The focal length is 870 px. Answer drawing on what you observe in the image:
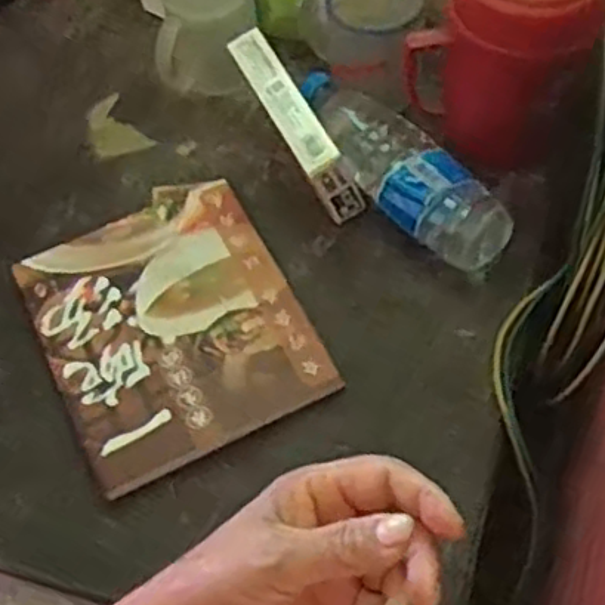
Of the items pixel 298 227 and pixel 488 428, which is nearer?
pixel 488 428

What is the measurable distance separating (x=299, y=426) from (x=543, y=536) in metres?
0.213

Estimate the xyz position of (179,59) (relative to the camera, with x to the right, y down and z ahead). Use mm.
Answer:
(-108, -213, 774)

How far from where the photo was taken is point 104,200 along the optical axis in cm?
76.8

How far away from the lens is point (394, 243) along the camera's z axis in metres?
0.699

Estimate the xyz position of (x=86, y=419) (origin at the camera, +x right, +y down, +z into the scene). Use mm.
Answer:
(-156, 84, 628)

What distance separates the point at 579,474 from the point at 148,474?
0.324 m

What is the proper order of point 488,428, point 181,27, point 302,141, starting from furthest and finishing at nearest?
point 181,27 > point 302,141 > point 488,428

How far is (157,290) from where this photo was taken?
0.680m

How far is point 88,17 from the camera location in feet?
2.783

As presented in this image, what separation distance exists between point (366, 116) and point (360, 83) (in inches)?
1.09

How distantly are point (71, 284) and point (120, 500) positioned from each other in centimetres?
17.9

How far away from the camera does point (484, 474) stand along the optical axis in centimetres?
59.3

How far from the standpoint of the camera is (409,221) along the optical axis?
673mm

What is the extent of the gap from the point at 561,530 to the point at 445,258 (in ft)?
0.751

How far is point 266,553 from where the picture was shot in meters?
0.350

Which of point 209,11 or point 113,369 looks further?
point 209,11

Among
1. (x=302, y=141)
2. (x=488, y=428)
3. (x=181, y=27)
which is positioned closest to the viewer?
(x=488, y=428)

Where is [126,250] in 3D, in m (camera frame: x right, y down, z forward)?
(-0.140, -0.041, 0.696)

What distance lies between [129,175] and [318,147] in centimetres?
20.4

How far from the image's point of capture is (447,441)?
60.6 cm

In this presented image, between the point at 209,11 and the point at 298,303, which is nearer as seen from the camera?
the point at 298,303

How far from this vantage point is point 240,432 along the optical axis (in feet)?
2.037
